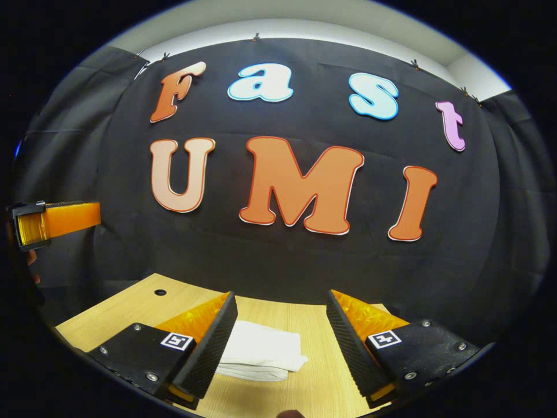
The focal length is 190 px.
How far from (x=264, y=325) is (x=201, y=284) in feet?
1.159

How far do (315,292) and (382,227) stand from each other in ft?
1.245

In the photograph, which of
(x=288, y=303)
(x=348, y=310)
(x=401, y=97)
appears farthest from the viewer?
(x=288, y=303)

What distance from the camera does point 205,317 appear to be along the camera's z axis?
0.097 meters

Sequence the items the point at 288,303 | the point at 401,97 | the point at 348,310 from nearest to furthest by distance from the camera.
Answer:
the point at 348,310 → the point at 401,97 → the point at 288,303

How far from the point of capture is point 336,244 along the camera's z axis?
0.587 metres

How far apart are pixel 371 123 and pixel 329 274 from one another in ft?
2.046

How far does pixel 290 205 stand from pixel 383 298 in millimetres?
610

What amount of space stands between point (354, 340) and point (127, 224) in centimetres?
99.9

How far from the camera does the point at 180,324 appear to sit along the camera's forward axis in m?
0.082

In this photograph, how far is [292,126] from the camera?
0.545 m

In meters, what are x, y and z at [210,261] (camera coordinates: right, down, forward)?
(-0.266, 0.233, 0.670)

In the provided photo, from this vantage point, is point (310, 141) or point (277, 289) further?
point (277, 289)

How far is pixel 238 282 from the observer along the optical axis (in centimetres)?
67.9

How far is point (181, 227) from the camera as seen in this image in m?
0.653

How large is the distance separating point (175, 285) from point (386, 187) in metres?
0.951

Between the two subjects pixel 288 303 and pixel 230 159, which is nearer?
pixel 230 159

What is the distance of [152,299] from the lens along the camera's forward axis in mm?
519

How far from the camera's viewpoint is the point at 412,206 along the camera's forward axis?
1.743 feet

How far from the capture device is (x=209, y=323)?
3.54 inches

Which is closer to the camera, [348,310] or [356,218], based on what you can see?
[348,310]

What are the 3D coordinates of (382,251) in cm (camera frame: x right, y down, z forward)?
(37.0, 16.7, 57.2)

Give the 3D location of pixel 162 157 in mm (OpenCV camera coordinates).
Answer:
(-464, -236, 614)
